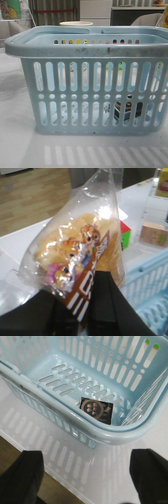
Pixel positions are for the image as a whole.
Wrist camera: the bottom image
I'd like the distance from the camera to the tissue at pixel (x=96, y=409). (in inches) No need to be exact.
about 15 inches
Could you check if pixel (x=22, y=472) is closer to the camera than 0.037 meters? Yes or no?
no
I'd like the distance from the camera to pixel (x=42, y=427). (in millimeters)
about 384 millimeters
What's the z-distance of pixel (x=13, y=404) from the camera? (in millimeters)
about 402 millimeters
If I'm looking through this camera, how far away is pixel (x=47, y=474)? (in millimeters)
about 349 millimeters
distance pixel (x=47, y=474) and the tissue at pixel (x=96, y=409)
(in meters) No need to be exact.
about 0.17 meters
